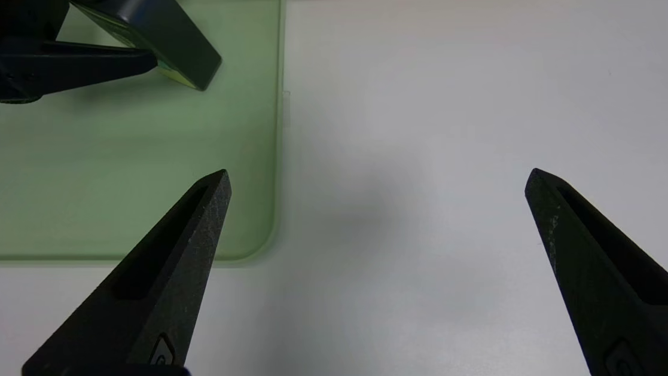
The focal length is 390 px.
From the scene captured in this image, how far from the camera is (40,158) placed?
1.111ft

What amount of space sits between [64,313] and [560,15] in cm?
45.9

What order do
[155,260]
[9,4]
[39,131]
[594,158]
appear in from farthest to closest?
1. [39,131]
2. [594,158]
3. [9,4]
4. [155,260]

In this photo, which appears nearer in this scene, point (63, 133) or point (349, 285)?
point (349, 285)

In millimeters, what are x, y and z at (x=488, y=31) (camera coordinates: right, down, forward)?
(124, -125, 309)

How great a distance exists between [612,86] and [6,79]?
40.3cm

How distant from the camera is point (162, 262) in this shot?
83 mm

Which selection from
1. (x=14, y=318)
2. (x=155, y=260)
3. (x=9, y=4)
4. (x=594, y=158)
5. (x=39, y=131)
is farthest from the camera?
(x=39, y=131)

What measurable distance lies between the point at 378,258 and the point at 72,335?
23.6 centimetres

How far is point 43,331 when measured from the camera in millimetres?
308

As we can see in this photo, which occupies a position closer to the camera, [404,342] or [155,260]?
[155,260]

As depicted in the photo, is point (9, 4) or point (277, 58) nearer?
point (9, 4)

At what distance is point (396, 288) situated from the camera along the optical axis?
0.914ft

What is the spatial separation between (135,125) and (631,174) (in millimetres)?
389

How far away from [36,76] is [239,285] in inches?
7.21

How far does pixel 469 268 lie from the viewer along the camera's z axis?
0.274 m

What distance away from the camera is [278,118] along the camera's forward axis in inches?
12.43

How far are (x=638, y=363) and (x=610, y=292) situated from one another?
14 millimetres

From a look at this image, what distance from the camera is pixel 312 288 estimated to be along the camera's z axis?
11.29 inches

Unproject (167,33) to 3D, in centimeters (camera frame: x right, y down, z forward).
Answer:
(-11.0, -10.3, 26.2)

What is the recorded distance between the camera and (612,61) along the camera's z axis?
0.291 metres

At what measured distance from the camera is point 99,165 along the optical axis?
12.98 inches

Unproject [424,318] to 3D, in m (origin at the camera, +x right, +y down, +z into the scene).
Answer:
(0.065, 0.093, 0.272)
